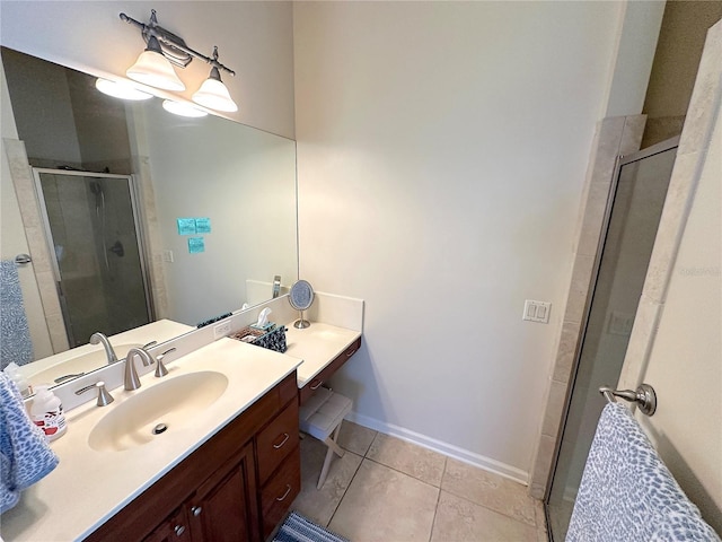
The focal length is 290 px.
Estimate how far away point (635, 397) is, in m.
0.694
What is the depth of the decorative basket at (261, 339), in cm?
160.0
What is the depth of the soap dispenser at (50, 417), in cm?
85.8
